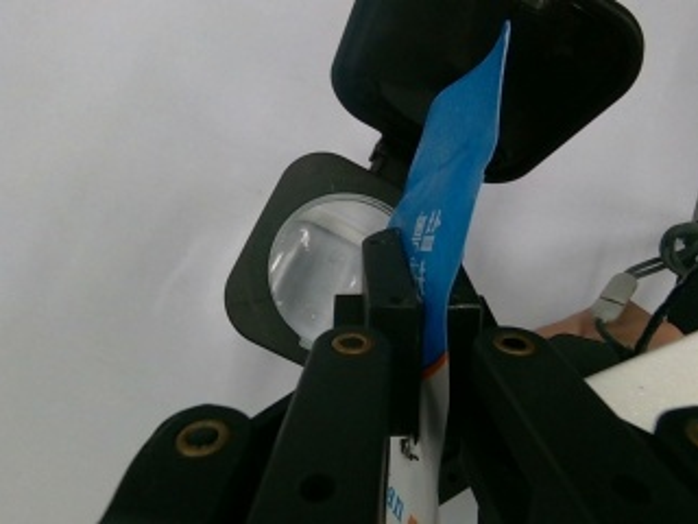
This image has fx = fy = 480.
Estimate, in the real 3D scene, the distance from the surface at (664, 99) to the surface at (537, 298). 16.1 centimetres
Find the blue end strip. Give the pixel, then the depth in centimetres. (450, 206), 9.1 centimetres
